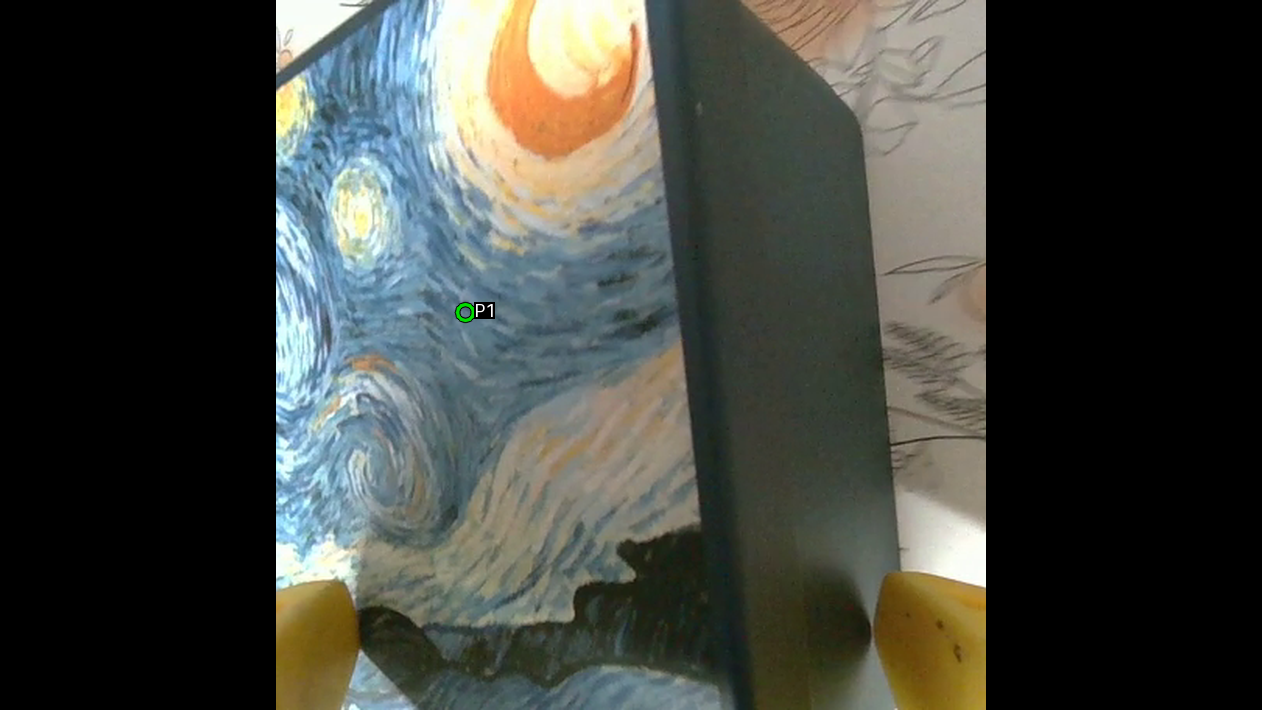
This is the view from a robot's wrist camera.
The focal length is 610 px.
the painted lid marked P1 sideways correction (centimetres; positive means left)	1.9
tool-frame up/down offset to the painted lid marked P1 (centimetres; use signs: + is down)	-4.6
